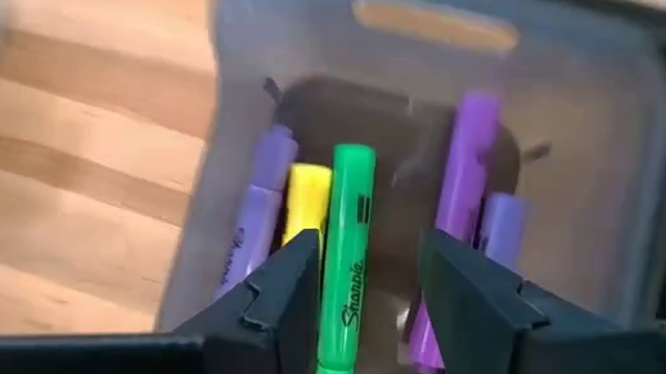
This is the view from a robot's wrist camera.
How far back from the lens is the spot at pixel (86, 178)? 20.6 cm.
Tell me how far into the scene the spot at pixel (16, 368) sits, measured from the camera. 3.6 cm.
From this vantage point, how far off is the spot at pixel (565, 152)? 18.7 cm.
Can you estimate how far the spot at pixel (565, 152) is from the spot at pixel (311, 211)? 11.7 cm.
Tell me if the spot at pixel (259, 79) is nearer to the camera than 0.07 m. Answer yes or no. No.
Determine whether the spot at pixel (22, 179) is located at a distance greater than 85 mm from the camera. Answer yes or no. Yes.
